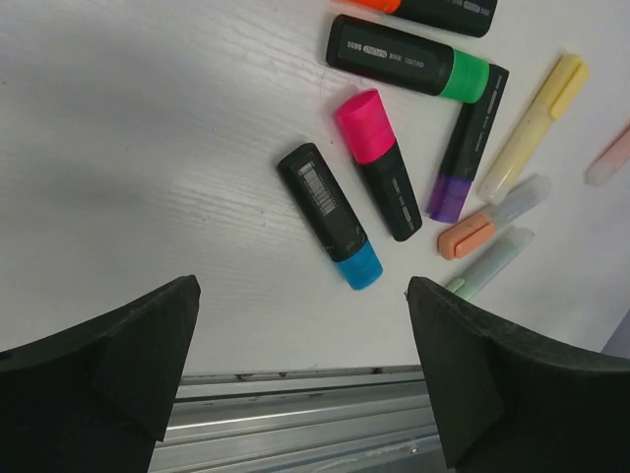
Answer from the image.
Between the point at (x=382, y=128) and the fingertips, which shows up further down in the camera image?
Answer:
The fingertips.
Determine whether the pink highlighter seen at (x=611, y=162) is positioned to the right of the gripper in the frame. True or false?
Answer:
True.
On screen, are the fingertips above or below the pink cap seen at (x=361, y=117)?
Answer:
Below.
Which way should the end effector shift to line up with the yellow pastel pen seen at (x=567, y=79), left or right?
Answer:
Right.
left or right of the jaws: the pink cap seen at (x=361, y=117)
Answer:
Right.
